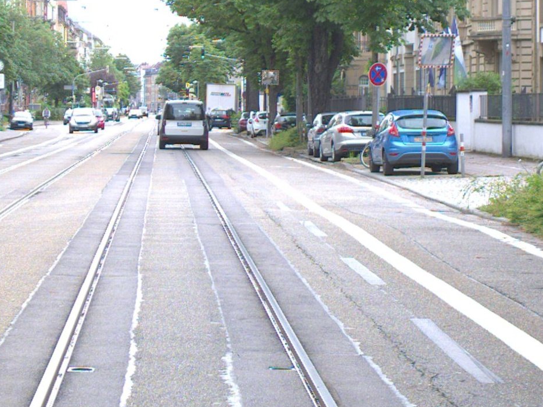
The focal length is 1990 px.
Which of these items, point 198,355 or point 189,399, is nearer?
point 189,399

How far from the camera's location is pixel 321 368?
11872 millimetres

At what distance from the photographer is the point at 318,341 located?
13.1 meters

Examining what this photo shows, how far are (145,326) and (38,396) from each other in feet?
11.7

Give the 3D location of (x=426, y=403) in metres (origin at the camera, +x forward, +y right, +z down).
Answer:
(10.52, 0.81, 1.04)

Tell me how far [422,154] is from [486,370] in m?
32.7

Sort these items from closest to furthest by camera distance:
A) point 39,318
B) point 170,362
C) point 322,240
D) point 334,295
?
1. point 170,362
2. point 39,318
3. point 334,295
4. point 322,240

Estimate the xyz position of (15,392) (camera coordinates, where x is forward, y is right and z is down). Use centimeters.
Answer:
(1087, -140, 103)

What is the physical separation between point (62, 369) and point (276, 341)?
188 centimetres

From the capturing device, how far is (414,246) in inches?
881

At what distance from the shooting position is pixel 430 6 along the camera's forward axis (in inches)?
2541

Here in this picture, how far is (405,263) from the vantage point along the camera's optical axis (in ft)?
64.6

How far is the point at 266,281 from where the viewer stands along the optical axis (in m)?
17.6

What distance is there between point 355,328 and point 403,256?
6.62 metres

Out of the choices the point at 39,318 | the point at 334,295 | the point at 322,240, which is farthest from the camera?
the point at 322,240

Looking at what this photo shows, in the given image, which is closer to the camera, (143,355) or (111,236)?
(143,355)

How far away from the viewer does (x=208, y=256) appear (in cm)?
1998

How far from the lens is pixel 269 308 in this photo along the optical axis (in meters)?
15.2

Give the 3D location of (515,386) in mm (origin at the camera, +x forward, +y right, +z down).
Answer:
(11213, 1359, 1011)

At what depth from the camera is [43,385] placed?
10988 mm

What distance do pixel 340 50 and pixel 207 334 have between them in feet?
191

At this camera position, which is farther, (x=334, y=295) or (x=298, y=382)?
(x=334, y=295)

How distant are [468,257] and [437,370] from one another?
8.91 metres
